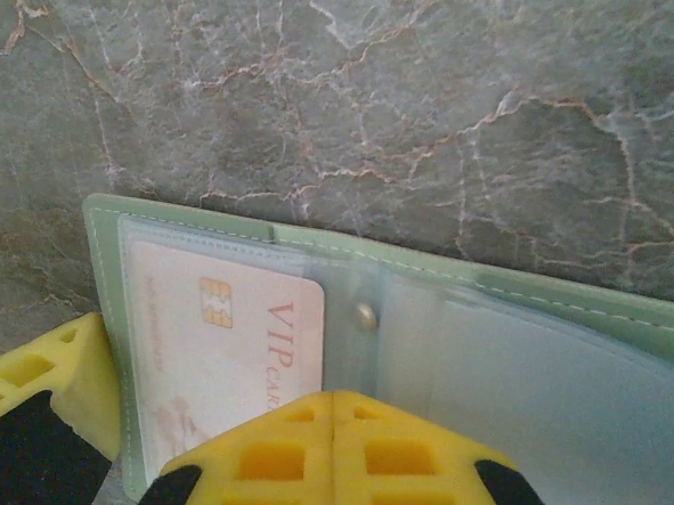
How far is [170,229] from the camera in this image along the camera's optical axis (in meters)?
0.114

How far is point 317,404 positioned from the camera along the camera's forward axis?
0.276 feet

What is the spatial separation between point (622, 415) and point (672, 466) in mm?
12

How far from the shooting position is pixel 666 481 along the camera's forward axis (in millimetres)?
74

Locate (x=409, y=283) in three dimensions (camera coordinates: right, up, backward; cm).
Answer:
(1.4, -0.6, -8.6)

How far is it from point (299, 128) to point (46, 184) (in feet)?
0.320

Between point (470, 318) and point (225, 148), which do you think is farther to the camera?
point (225, 148)

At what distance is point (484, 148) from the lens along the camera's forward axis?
76 mm

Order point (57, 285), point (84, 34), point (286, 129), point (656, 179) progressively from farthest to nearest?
1. point (57, 285)
2. point (84, 34)
3. point (286, 129)
4. point (656, 179)

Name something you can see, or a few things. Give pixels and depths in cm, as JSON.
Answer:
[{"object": "snap stud", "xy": [365, 314], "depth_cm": 9.2}, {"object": "pale credit card", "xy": [232, 339], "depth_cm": 11.1}, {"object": "card holder", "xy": [193, 230], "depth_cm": 11.1}]

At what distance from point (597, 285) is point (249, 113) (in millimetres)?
75

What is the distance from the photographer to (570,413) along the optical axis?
0.250ft

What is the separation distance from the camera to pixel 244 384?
11.4 centimetres

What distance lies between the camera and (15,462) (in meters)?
0.098

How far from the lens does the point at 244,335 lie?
109mm

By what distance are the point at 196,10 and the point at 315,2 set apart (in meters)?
0.030

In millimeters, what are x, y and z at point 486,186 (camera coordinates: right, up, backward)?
(26, 12, -77)

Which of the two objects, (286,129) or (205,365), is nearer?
(286,129)
